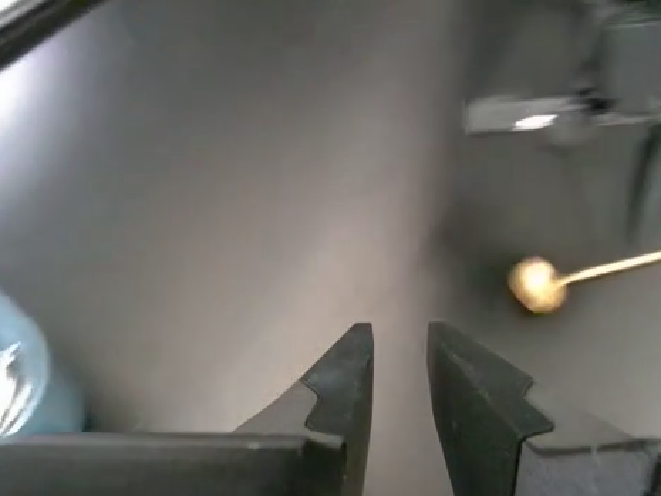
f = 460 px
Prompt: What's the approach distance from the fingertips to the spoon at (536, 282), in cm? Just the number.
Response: 20.3

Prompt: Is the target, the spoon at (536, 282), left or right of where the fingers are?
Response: right

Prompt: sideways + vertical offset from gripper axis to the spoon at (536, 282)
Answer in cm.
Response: 11.7 to the right, then 6.9 down

